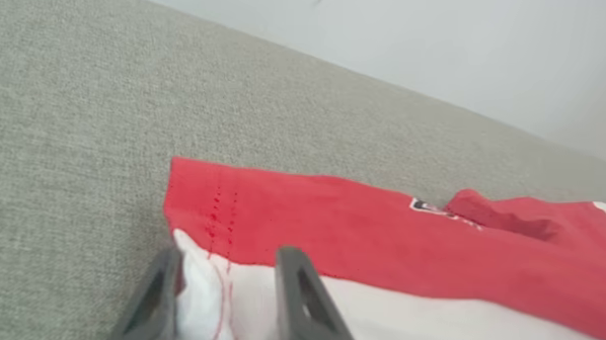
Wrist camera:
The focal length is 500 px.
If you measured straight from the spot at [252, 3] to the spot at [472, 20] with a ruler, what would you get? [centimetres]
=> 25.1 cm.
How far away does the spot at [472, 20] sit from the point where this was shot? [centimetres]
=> 61.5 cm.
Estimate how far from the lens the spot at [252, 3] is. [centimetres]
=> 53.8 cm.
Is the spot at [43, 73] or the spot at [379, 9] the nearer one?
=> The spot at [43, 73].
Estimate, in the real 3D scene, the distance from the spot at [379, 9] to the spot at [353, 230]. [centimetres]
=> 46.9 cm.
